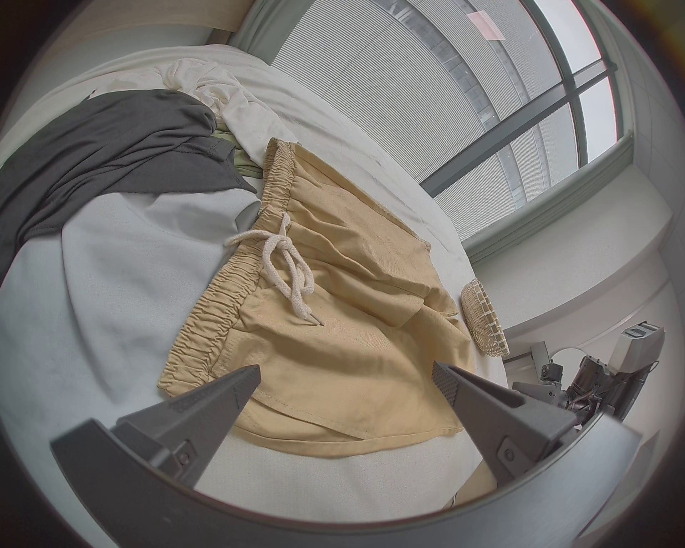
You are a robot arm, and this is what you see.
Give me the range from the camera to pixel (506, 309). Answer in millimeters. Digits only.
1389
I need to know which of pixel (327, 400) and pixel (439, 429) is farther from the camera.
pixel (439, 429)
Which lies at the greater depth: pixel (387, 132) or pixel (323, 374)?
pixel (387, 132)
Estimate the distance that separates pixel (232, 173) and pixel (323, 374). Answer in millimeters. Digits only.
221
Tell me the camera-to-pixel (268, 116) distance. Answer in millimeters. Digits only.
237
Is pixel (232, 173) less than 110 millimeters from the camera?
No
